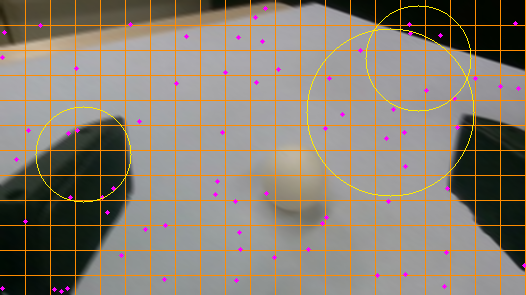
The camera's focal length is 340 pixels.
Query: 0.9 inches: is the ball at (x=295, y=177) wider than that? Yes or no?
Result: Yes.
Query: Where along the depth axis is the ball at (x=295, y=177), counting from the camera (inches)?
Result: 7.5 inches.
